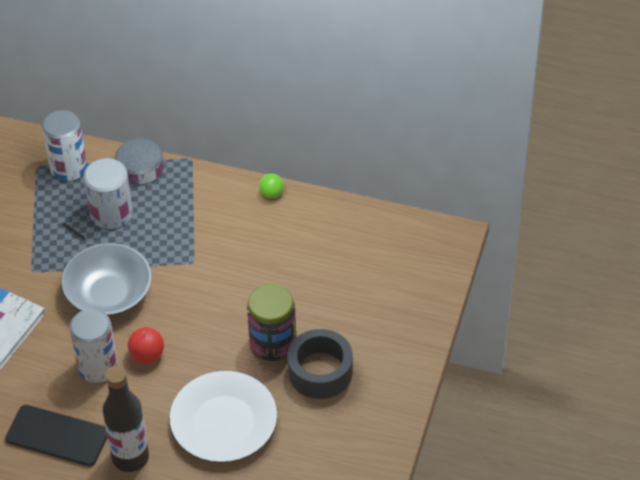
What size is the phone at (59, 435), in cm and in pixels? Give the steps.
Actual size ≈ 15.4 cm
Edge pixels: (12, 422), (102, 447)
Size in pixels = √((102 - 12)² + (447 - 422)²) = 93 px
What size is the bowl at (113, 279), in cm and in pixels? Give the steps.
Actual size ≈ 14.4 cm
Edge pixels: (64, 270), (148, 286)
Size in pixels = √((148 - 64)² + (286 - 270)²) = 86 px
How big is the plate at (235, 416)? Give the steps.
Actual size ≈ 16.8 cm
Edge pixels: (170, 416), (275, 416)
Size in pixels = 275 - 170 = 105 px
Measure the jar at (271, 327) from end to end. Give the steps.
Actual size ≈ 13.1 cm
Edge pixels: (270, 284), (273, 360)
Size in pixels = √((273 - 270)² + (360 - 284)²) = 76 px
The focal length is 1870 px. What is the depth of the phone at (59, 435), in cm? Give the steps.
Depth = focal length · actual size / size in pixels = 1870 · 15.4 / 93 = 309.7 cm
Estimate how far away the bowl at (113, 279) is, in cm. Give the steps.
Depth = focal length · actual size / size in pixels = 1870 · 14.4 / 86 = 313.1 cm
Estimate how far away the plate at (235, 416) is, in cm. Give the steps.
Depth = focal length · actual size / size in pixels = 1870 · 16.8 / 105 = 299.2 cm
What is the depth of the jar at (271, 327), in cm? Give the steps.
Depth = focal length · actual size / size in pixels = 1870 · 13.1 / 76 = 322.3 cm
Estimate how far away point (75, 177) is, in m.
3.32
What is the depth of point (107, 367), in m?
3.03
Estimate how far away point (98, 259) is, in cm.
319.3
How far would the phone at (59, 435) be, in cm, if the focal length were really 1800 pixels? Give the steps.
Depth = focal length · actual size / size in pixels = 1800 · 15.4 / 93 = 298.1 cm
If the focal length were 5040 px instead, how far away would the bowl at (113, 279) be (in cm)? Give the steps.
Depth = focal length · actual size / size in pixels = 5040 · 14.4 / 86 = 843.9 cm
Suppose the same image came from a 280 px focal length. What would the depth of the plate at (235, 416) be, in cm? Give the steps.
Depth = focal length · actual size / size in pixels = 280 · 16.8 / 105 = 44.8 cm
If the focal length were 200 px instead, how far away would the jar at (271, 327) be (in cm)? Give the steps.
Depth = focal length · actual size / size in pixels = 200 · 13.1 / 76 = 34.5 cm
